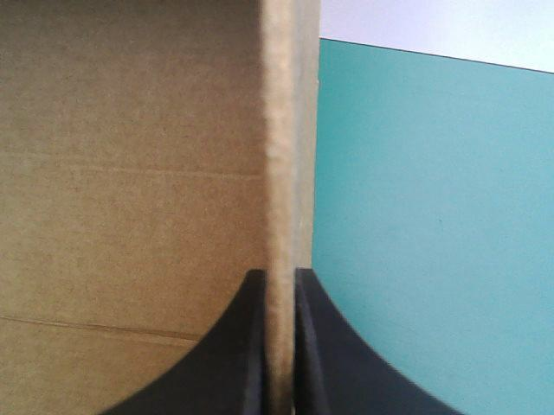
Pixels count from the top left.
Prompt: What's the length of the vector from the point at (100, 167) to the point at (477, 239) in millimeters? Leave out the unit.
Response: 387

Prompt: Where along the depth axis is the point at (100, 167), counting from the camera in millimeters? Leave out the unit.
Response: 162

Prompt: Estimate depth: the point at (461, 296). Report lengths in millimeters. Leave out the unit.
Response: 415

Prompt: I want to know how far the point at (406, 342) is from the camera. Report lengths in millimeters. Leave out the unit.
Response: 408

Prompt: What is the distance between the camera and the point at (488, 68) in millimeters? Leave out the unit.
Response: 514

Prompt: From the camera's point of view, is the point at (441, 196) more than 800 mm away? Reply YES or NO.
Response: NO

Prompt: Give an estimate of the distance between the point at (488, 68) and the point at (461, 296). Report lengths in millimeters. Leave out the unit.
Response: 276

Prompt: Would the point at (355, 341) be more than 40 mm from the camera in this shot? Reply YES or NO.
Response: YES

